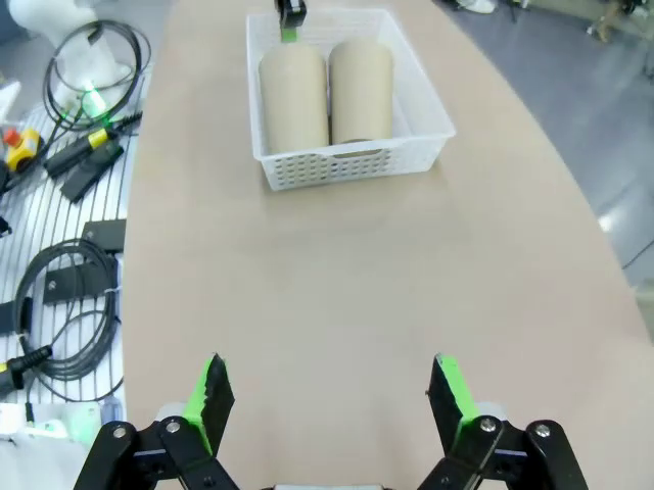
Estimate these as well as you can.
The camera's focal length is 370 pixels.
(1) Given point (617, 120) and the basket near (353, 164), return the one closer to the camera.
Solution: The basket near (353, 164).
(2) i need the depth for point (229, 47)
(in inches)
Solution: Approximately 22.2 in.
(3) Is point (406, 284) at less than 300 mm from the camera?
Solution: No.
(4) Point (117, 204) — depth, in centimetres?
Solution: Approximately 58.7 cm.
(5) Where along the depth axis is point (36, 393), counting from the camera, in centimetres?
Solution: Approximately 42.1 cm.
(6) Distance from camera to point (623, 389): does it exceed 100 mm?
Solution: Yes.
